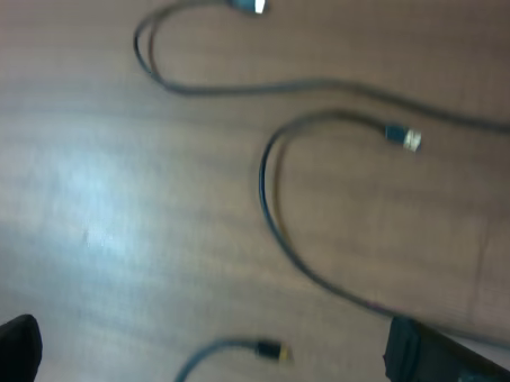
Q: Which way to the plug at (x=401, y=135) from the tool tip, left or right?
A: Right
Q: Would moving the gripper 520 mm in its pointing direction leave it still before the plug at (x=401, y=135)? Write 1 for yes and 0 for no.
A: 0
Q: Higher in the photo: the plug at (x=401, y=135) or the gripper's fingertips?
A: The plug at (x=401, y=135)
